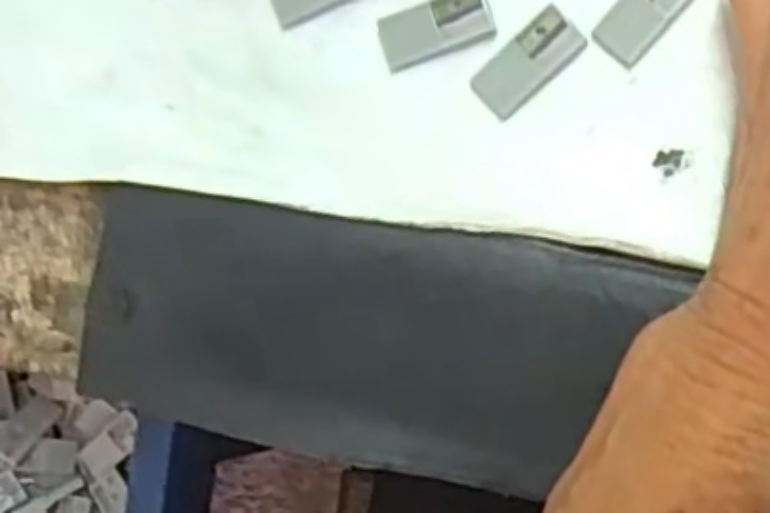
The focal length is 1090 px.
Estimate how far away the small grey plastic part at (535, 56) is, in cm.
26.5
